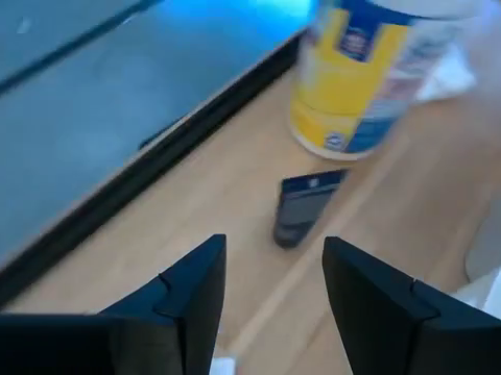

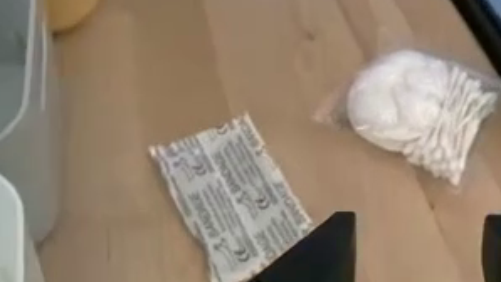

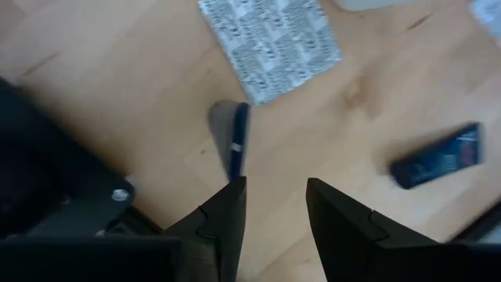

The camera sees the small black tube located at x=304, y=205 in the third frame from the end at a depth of 0.235 metres.
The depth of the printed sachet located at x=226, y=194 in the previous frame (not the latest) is 0.287 metres.
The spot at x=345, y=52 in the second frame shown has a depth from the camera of 0.361 metres.
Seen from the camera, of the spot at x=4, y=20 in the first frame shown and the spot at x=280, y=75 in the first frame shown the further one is the spot at x=4, y=20 in the first frame shown.
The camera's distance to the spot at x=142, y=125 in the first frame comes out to 1.393 metres.
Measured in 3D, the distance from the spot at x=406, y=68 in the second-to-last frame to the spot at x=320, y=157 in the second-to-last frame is 0.079 metres.
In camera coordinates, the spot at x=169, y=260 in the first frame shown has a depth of 0.280 metres.
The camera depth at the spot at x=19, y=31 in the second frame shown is 0.322 metres.
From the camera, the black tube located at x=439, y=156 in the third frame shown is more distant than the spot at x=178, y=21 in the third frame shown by 0.049 metres.
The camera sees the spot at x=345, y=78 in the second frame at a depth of 0.346 metres.
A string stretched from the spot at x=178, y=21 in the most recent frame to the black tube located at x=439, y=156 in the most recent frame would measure 0.253 metres.
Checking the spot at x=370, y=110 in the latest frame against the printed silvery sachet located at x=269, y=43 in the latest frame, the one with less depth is the printed silvery sachet located at x=269, y=43 in the latest frame.
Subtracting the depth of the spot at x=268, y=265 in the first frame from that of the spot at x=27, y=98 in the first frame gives 1.120 metres.
